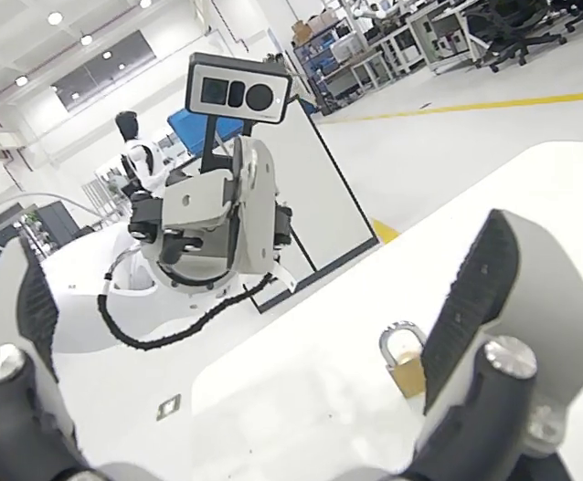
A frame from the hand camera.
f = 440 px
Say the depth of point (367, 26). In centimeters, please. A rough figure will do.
557
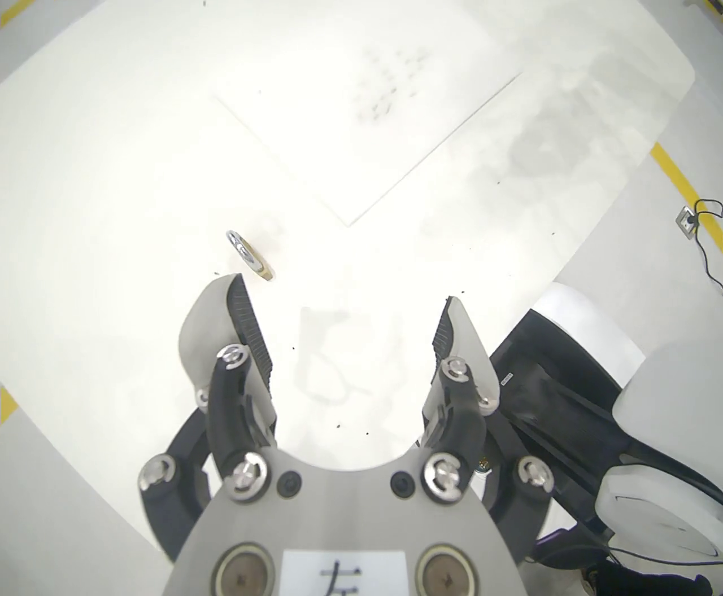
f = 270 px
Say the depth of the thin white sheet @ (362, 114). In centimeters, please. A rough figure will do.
28
